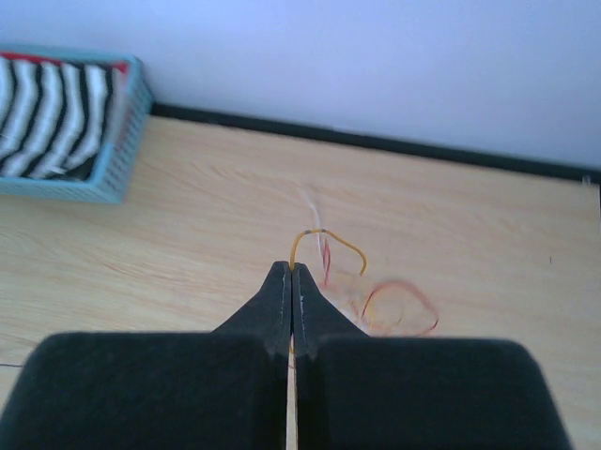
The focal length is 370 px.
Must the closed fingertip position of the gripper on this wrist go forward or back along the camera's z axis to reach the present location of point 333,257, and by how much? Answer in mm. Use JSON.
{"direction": "forward", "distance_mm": 342}

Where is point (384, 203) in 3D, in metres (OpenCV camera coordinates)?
(0.113, -0.032, 0.512)

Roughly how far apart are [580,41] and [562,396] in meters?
0.381

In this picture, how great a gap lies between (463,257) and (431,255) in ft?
0.134

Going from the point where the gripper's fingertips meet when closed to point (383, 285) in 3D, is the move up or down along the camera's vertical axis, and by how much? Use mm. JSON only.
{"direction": "down", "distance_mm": 57}

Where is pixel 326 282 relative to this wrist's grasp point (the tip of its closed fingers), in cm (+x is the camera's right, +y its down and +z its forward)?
(3.7, 5.4, 33.2)

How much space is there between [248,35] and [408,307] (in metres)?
0.387

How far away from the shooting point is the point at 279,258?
1.627 feet

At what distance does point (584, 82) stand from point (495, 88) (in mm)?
86

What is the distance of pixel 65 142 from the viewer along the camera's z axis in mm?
509

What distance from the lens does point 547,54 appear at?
37.4 centimetres

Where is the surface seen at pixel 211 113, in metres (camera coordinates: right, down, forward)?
(-0.148, -0.185, 0.599)

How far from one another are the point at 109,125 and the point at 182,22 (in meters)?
0.171

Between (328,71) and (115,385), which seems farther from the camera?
(328,71)

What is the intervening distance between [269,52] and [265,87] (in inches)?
2.75

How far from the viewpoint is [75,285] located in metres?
0.500

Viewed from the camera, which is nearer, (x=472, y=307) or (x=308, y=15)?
(x=308, y=15)

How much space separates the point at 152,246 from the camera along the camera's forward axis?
1.680ft

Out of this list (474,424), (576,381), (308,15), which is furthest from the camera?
(576,381)

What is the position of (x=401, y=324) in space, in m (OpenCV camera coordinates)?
(0.123, 0.122, 0.458)

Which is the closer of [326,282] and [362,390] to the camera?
[362,390]

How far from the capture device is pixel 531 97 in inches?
16.96

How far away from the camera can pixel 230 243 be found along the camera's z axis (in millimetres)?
507

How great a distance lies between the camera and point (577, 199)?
0.494m

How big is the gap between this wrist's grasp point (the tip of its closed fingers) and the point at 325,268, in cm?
34.2

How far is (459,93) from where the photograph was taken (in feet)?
1.484

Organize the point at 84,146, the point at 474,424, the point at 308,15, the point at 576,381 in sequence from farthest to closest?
the point at 84,146
the point at 576,381
the point at 308,15
the point at 474,424
